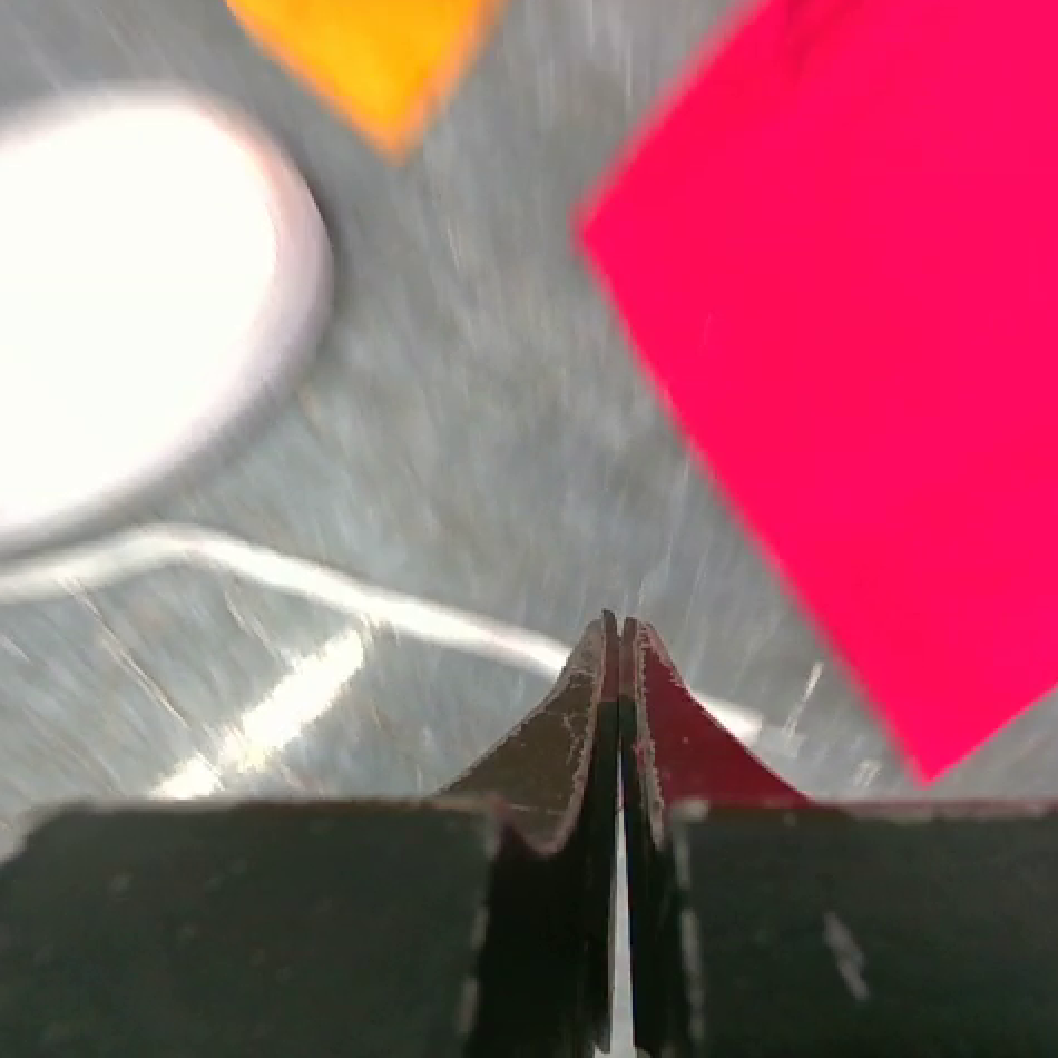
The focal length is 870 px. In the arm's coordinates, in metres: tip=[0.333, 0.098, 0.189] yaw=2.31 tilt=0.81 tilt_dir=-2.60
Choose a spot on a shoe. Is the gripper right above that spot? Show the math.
Shoe: at (130, 250)
Where the gripper would land: (534, 546)
Offset right in the image ~ -0.110 m
Offset up in the image ~ 0.088 m
Image right, in the arm's axes = (cos(yaw), sin(yaw)) = (cos(2.31), sin(2.31)) = (-0.674, 0.739)
Image up, in the arm's axes = (-sin(yaw), cos(yaw)) = (-0.739, -0.674)
Move = offset right * image right + offset up * image up = -0.110 * (-0.674, 0.739) + 0.088 * (-0.739, -0.674) = (0.009, -0.141) m
Target = tip + move = (0.333, 0.098) + (0.009, -0.141) = (0.342, -0.043) m
Length of the move = sqrt(0.009**2 + (-0.141)**2) = 0.141 m
Lined up (within 0.02 m)? 0.141 >= 0.02, so no
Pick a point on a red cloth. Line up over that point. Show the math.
Red cloth: at (956, 290)
Where the gripper would land: (534, 546)
Offset right in the image ~ 0.154 m
Offset up in the image ~ 0.092 m
Image right, in the arm's axes = (cos(yaw), sin(yaw)) = (cos(2.31), sin(2.31)) = (-0.674, 0.739)
Image up, in the arm's axes = (-sin(yaw), cos(yaw)) = (-0.739, -0.674)
Move = offset right * image right + offset up * image up = 0.154 * (-0.674, 0.739) + 0.092 * (-0.739, -0.674) = (-0.172, 0.052) m
Target = tip + move = (0.333, 0.098) + (-0.172, 0.052) = (0.161, 0.150) m
Length of the move = sqrt((-0.172)**2 + 0.052**2) = 0.180 m
Already lined up (within 0.02 m)? 0.180 >= 0.02, so no
